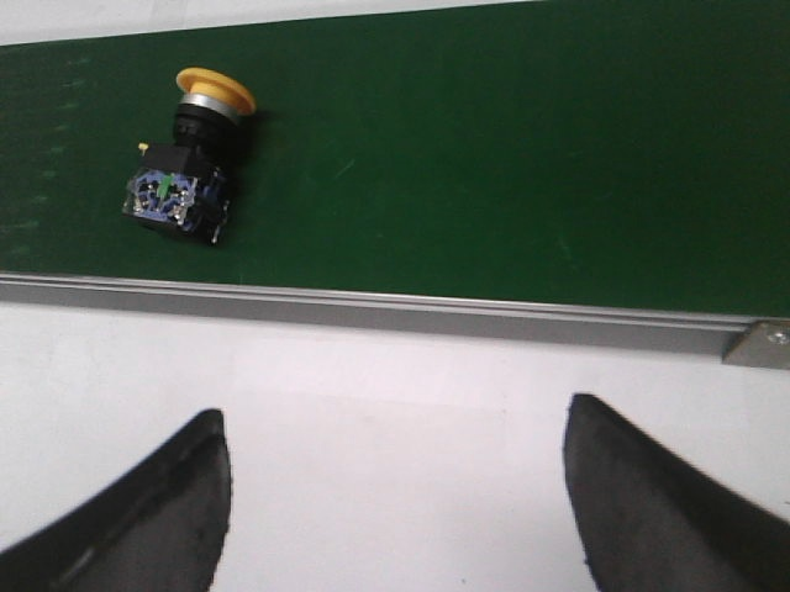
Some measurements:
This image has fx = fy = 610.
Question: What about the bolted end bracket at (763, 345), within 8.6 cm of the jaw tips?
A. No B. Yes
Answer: A. No

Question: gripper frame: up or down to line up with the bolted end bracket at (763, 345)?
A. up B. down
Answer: B. down

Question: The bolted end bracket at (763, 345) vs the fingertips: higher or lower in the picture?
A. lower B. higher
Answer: B. higher

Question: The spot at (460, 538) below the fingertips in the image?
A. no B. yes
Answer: B. yes

